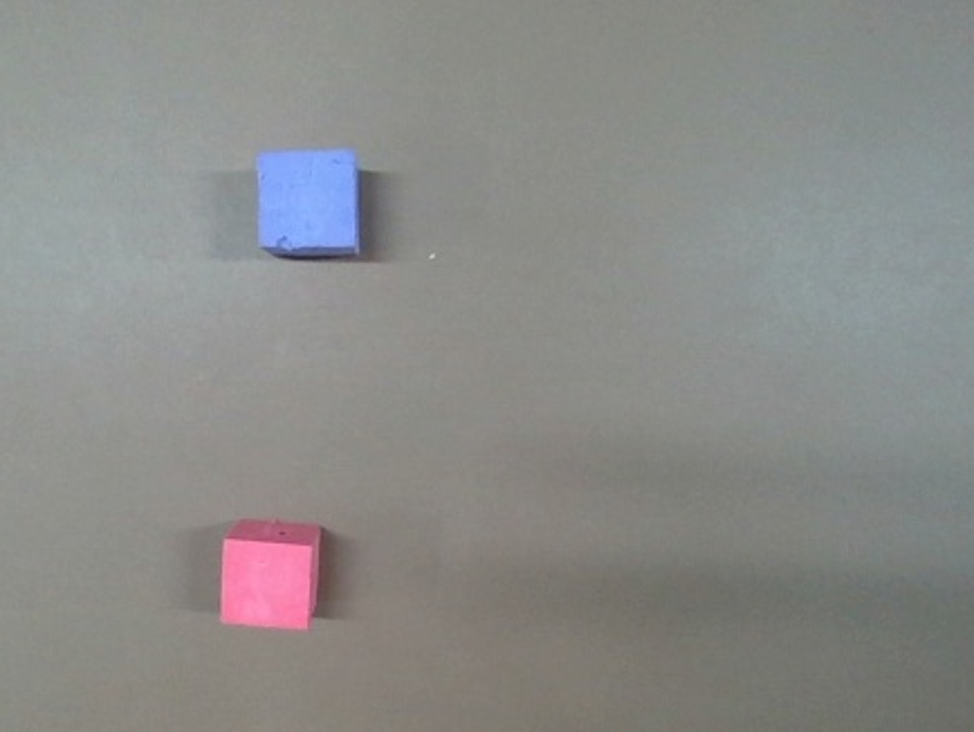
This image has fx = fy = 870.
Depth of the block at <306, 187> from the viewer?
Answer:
Roughly 54.5 cm.
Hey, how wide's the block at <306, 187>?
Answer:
Roughly 6.2 cm.
